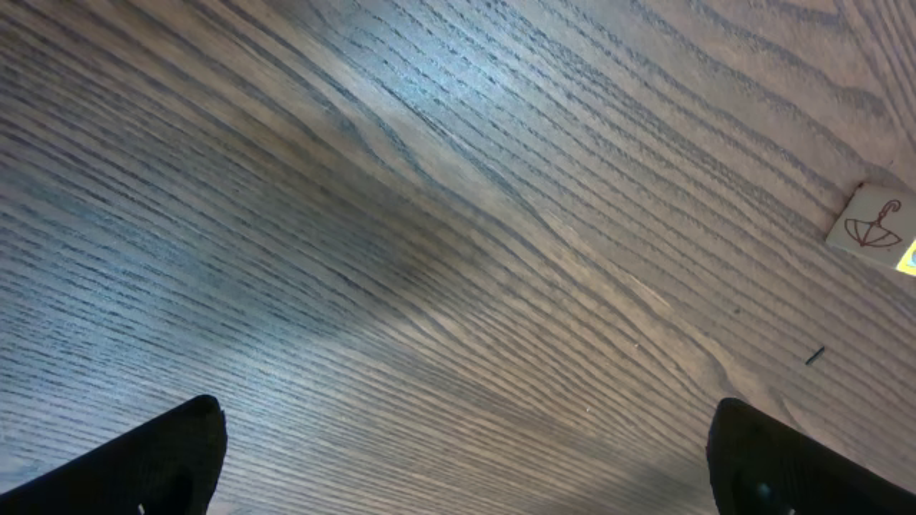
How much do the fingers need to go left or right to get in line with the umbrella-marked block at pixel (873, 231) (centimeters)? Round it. My estimate is 18 cm to the right.
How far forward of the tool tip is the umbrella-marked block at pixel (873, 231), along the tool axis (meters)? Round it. Still 0.11 m.
